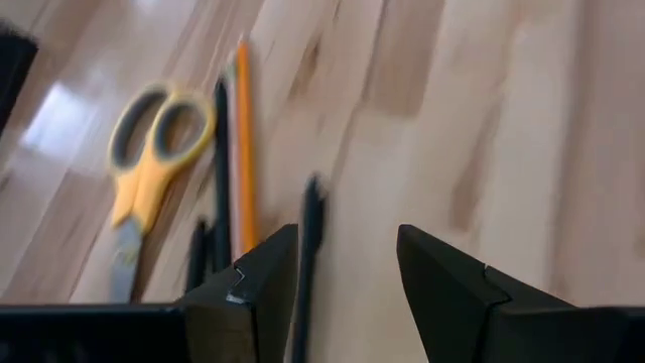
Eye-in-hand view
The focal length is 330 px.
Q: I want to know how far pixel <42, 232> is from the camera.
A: Estimated at 0.214 metres.
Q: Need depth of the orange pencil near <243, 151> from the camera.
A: Approximately 0.211 metres.
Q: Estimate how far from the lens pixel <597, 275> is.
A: Pixel <597, 275> sits about 0.183 metres away.
